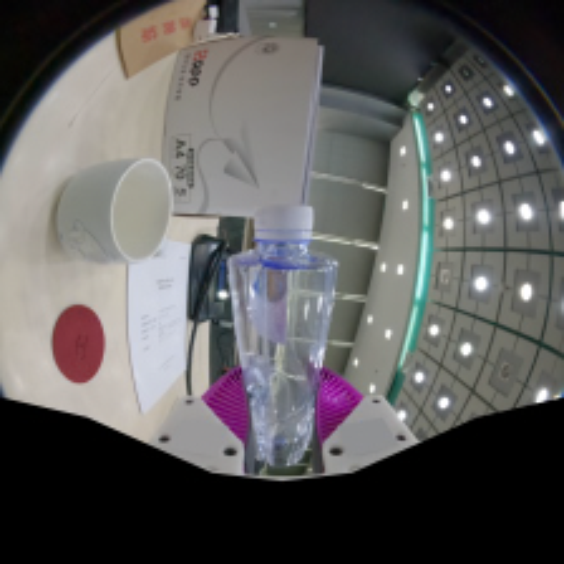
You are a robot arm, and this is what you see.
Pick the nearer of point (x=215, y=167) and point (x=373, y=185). Of the two, point (x=215, y=167) and point (x=373, y=185), the one nearest the camera is point (x=215, y=167).
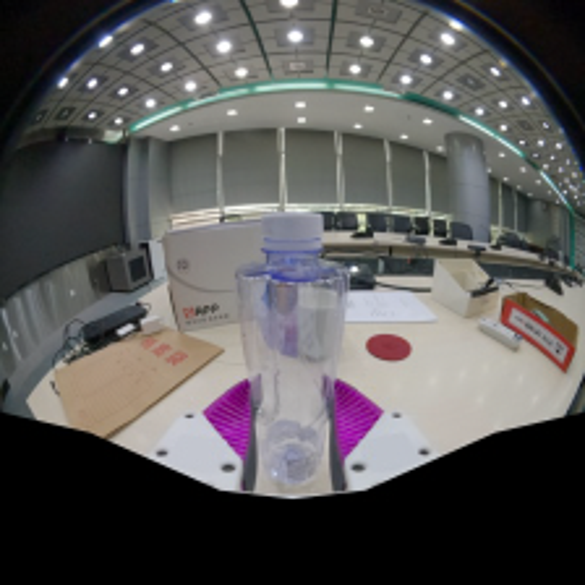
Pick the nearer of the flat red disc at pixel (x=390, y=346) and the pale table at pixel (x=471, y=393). Of the two, the flat red disc at pixel (x=390, y=346) and the pale table at pixel (x=471, y=393), the one nearest the camera is the pale table.
